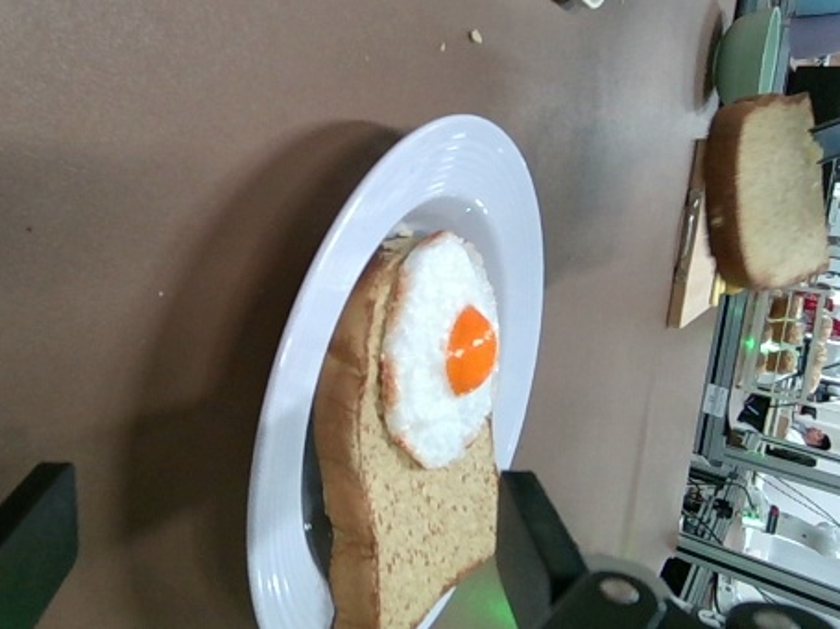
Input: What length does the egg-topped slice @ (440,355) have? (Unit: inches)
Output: 3.5
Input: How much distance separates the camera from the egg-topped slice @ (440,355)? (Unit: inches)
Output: 10.5
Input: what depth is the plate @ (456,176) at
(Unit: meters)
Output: 0.271
